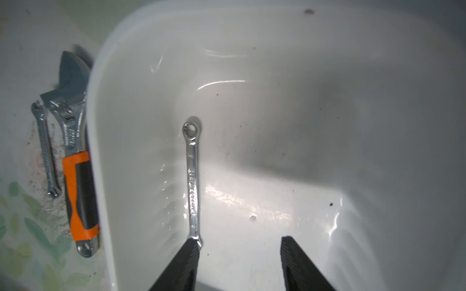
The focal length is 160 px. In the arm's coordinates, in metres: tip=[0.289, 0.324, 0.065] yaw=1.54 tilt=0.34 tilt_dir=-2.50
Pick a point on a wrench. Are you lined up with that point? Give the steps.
Wrench: pixel (47, 160)
Where the gripper would land: (247, 200)
Error right in the image ≈ -0.227 m
Error up in the image ≈ 0.021 m
Image right, in the arm's axes = (cos(yaw), sin(yaw)) = (cos(1.54), sin(1.54)) = (0.031, 1.000)
Image up, in the arm's axes = (-sin(yaw), cos(yaw)) = (-1.000, 0.031)
Move = error right × image right + error up × image up = -0.227 × (0.031, 1.000) + 0.021 × (-1.000, 0.031) = (-0.028, -0.226) m
New position = tip + move = (0.289, 0.324) + (-0.028, -0.226) = (0.261, 0.098) m
Length of the move = √((-0.028)² + (-0.226)²) = 0.228 m
Lined up (within 0.02 m)? 0.228 ≥ 0.02, so no
